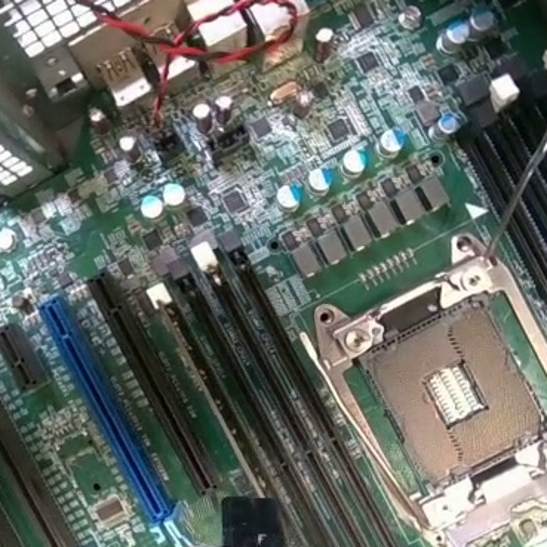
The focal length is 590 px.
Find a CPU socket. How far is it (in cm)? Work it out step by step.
Position in the image: (451, 389)
Edges: (401, 295), (514, 506)
Apparent size = √((514 − 401)² + (506 − 295)²) = 239 px
Real size ≈ 8.4 cm
Depth = focal length × real size ÷ apparent size = 590 × 8.4 ÷ 239 = 20.7 cm
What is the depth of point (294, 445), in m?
0.217
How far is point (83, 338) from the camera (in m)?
0.220
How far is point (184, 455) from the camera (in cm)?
21.1
